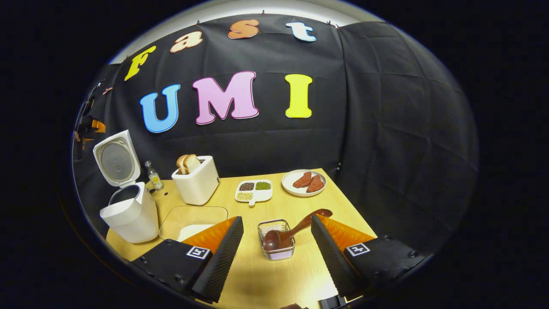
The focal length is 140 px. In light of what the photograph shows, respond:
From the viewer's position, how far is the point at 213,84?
0.593m

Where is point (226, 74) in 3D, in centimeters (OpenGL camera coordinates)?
(-26.4, 51.9, -58.6)

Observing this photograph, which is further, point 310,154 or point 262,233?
point 310,154

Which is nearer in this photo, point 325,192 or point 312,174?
point 325,192

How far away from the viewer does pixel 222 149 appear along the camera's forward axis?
0.739m

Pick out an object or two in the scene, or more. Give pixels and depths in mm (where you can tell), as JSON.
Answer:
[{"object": "toaster", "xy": [196, 182], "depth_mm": 456}, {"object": "wire chopstick holder", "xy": [279, 255]}, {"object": "wooden table", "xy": [296, 274]}]

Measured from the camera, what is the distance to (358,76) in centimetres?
62.4

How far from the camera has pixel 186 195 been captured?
17.98 inches

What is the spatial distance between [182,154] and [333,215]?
2.793ft

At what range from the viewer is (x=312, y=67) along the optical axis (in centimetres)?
64.7

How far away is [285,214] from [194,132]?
66.3 centimetres

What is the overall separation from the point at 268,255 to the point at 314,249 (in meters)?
0.130

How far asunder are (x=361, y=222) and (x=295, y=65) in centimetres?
92.0

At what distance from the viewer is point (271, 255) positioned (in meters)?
0.234

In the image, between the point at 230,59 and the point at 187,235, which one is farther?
the point at 230,59

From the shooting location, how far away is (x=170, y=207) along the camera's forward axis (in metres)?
0.453

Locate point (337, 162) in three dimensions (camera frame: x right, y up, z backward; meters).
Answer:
(0.448, -0.040, -0.918)

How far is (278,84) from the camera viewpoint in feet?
2.172
